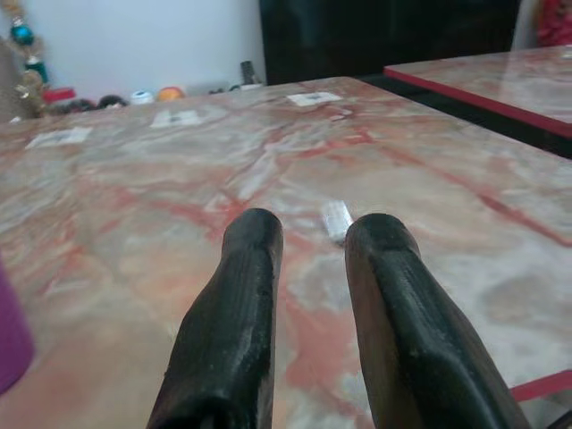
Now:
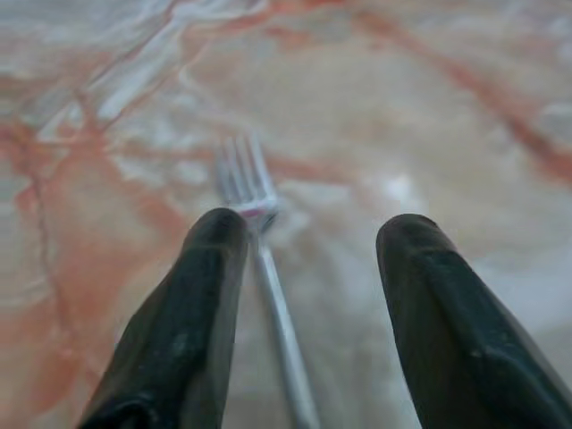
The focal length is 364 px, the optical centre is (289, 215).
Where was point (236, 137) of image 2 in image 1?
[326, 207]
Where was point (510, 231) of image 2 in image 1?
[488, 242]
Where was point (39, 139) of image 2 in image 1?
[206, 210]
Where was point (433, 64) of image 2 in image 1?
[434, 172]
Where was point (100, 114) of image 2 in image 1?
[239, 198]
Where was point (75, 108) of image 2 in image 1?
[222, 196]
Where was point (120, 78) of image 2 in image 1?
[244, 181]
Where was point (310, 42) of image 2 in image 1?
[357, 162]
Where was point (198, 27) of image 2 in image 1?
[284, 155]
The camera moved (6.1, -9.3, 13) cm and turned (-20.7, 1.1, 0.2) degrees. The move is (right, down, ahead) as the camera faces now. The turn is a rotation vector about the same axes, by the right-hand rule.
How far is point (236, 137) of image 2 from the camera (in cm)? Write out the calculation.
In image 1: (326, 207)
Lens distortion: small
With the camera's turn undone = (326, 207) rotated by (20.7, -1.1, -0.2) degrees = (321, 68)
Disparity in x = 321 - 236 = 85 px
Pixels from centre = 321 - 289 = 32 px
Depth = (focal length * move right - pixels from centre * move ahead) / disparity = (364 * 6.1 - 32 * 13) / 85 = (2220.4 - 416) / 85 = 1804.4 / 85 = 21.2 cm
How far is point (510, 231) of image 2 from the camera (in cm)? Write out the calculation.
In image 1: (488, 242)
Lens distortion: small
With the camera's turn undone = (488, 242) rotated by (20.7, -1.1, -0.2) degrees = (487, 107)
Disparity in y = 107 - 231 = -124 px
Pixels from centre = 107 - 215 = -108 px
Depth = (focal length * move down - pixels from centre * move ahead) / disparity = (364 * (-9.3) - (-108) * 13) / (-124) = (-3385.2 - (-1404)) / (-124) = -1981.2 / (-124) = 16.0 cm
